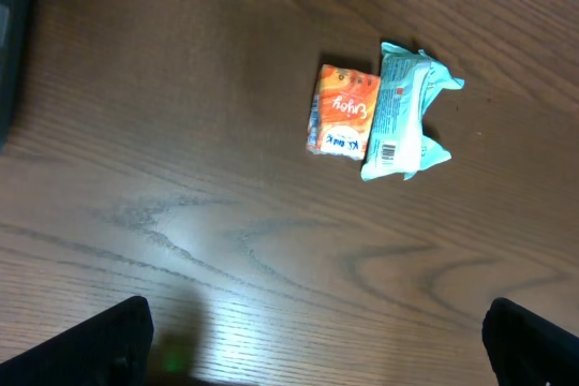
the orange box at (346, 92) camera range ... 29.7 centimetres
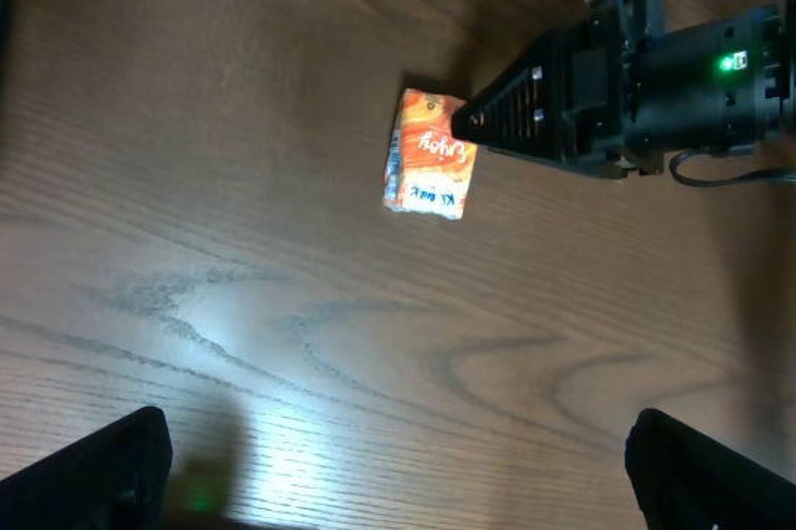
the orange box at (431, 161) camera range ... 29.7 centimetres
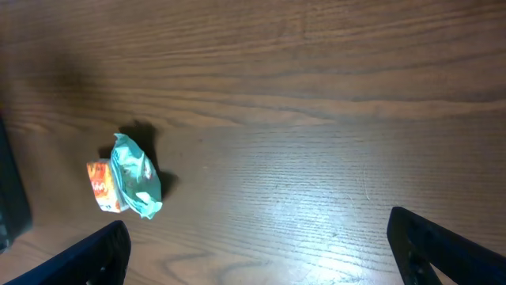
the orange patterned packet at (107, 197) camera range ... 35.5 centimetres
